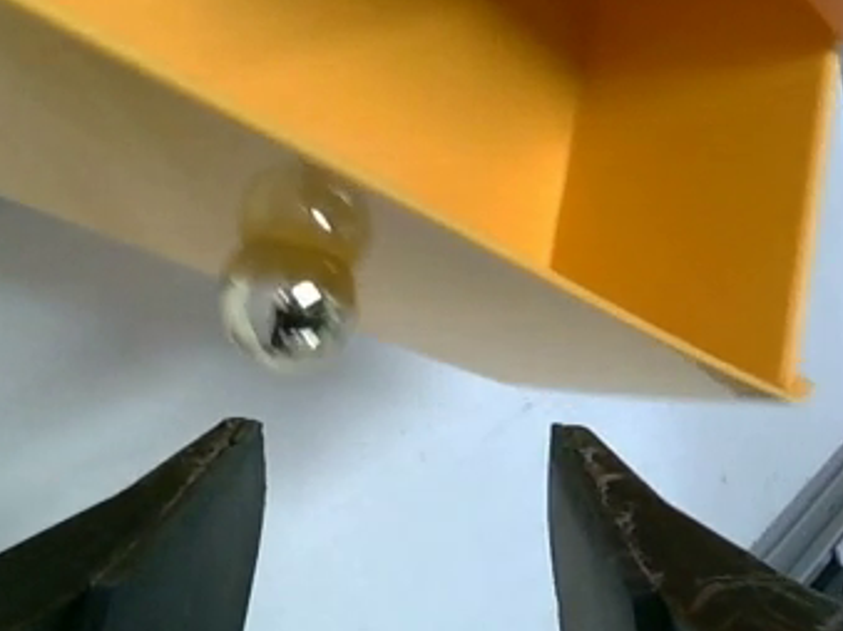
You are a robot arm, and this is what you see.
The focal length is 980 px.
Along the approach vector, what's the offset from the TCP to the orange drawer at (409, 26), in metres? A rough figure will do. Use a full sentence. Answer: The axial distance from the jaws to the orange drawer at (409, 26) is 0.13 metres.
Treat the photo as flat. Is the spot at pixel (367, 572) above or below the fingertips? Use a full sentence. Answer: In the photo, the spot at pixel (367, 572) is below the fingertips.
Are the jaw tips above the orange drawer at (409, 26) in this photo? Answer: No.
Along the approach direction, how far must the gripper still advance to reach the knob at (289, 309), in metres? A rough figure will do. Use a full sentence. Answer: Measured along the approach axis, the fingertips are short of the knob at (289, 309) by 0.02 metres.
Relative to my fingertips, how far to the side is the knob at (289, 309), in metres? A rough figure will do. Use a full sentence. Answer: The arm's lateral step to align the jaws with the knob at (289, 309) is 0.02 metres left.
